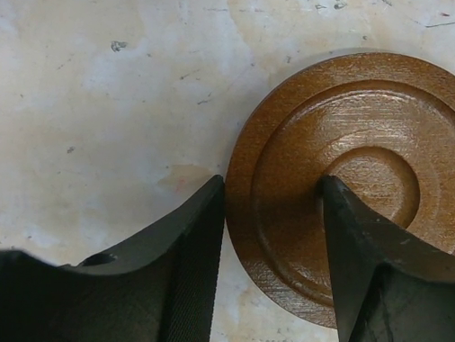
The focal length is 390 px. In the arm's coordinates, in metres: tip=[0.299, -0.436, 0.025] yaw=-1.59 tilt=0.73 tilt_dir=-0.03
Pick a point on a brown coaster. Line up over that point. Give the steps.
Brown coaster: at (372, 120)
Going straight down, the gripper lands at: (274, 186)
Error right in the image ≈ 0.037 m
Error up in the image ≈ 0.026 m
Image right, in the arm's axes = (cos(yaw), sin(yaw)) = (cos(-1.59), sin(-1.59)) = (-0.019, -1.000)
Image up, in the arm's axes = (-sin(yaw), cos(yaw)) = (1.000, -0.019)
Move = error right × image right + error up × image up = 0.037 × (-0.019, -1.000) + 0.026 × (1.000, -0.019) = (0.025, -0.037) m
Target = tip + move = (0.299, -0.436) + (0.025, -0.037) = (0.324, -0.473) m
Distance to move = √(0.025² + (-0.037)²) = 0.045 m
Lined up to begin with (within 0.02 m)? 0.045 ≥ 0.02, so no
